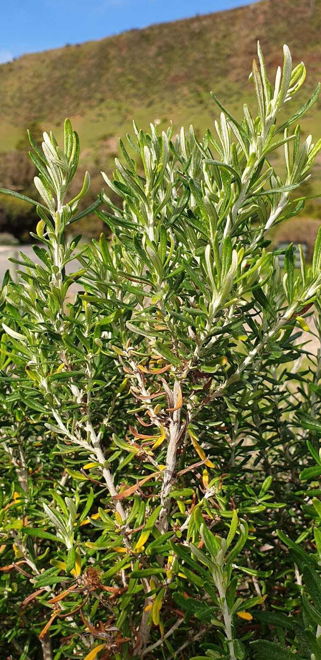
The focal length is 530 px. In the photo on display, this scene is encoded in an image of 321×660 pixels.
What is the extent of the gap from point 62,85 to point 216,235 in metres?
82.7

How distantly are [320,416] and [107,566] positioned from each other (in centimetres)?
68

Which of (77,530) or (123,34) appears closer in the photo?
(77,530)

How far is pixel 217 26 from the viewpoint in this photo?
78.3 metres

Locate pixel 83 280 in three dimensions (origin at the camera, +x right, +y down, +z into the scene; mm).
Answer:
(-167, -107, 1158)

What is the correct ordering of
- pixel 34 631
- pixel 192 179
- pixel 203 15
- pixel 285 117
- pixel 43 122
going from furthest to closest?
pixel 203 15 → pixel 43 122 → pixel 285 117 → pixel 34 631 → pixel 192 179

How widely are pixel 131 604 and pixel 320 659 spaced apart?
48 cm

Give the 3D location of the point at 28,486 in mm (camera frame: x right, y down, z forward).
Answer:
(-362, 429, 1435)

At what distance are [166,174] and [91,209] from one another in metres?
0.25

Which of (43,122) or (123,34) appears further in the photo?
(123,34)

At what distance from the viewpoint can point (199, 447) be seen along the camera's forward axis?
1100 mm

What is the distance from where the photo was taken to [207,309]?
96cm

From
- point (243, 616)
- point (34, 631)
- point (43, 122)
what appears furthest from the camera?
point (43, 122)

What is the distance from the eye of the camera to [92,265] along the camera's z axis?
1285 mm

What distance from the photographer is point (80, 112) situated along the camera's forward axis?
6644 centimetres

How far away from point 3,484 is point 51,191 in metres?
0.83

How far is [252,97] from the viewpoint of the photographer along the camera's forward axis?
213 ft

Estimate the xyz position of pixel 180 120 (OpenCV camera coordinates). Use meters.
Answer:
(2.02, -21.20, 54.90)

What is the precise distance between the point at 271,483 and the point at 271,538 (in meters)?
0.14

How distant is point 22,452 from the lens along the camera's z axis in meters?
1.41

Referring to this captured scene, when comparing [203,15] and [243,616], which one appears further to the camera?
[203,15]

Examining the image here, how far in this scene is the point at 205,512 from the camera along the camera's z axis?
3.71 ft

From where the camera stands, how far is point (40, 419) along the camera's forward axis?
1318 millimetres
